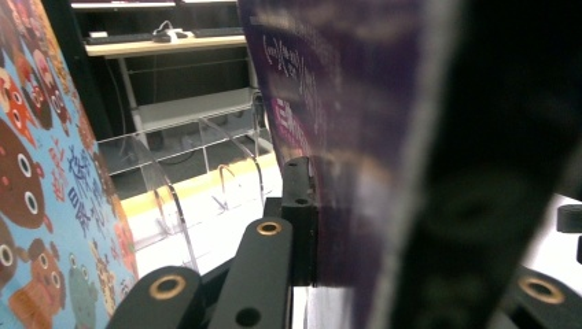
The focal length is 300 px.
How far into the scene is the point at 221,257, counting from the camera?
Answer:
39.5 cm
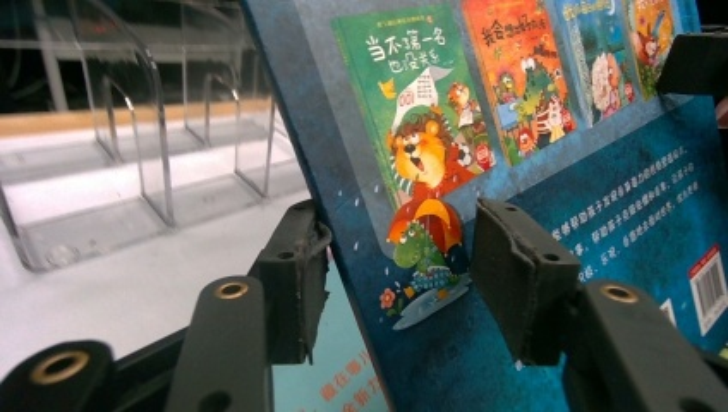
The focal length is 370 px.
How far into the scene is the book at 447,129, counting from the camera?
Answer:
13.4 cm
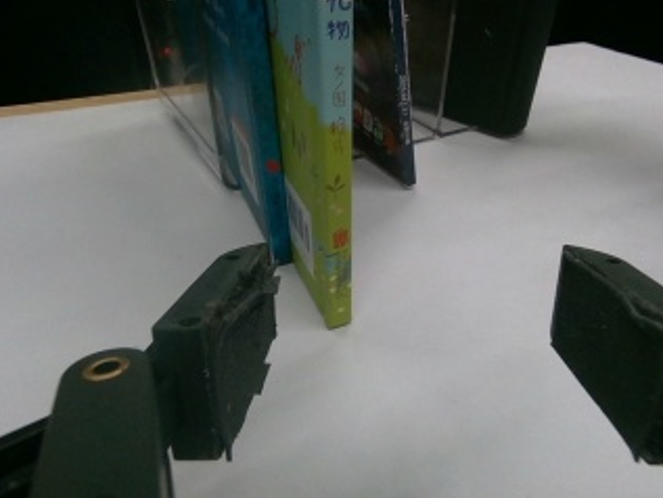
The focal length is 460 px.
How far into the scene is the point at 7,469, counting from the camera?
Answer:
6.4 cm
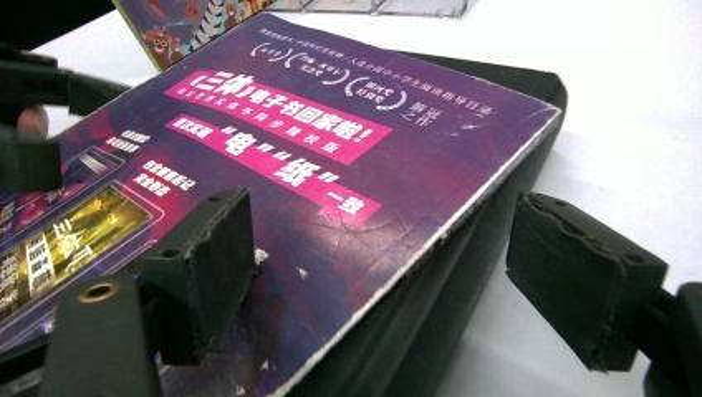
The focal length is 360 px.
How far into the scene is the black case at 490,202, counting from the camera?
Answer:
11.5 cm
